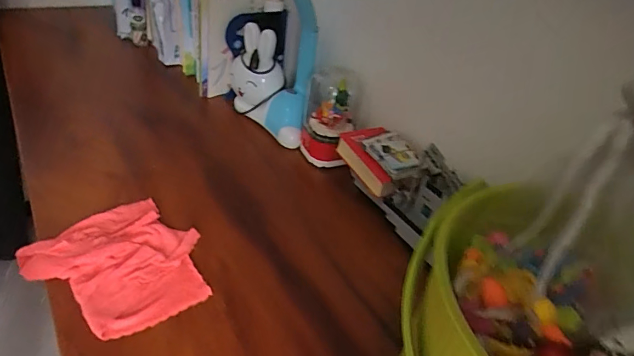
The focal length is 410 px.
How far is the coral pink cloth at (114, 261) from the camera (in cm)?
54.9
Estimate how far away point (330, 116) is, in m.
0.716
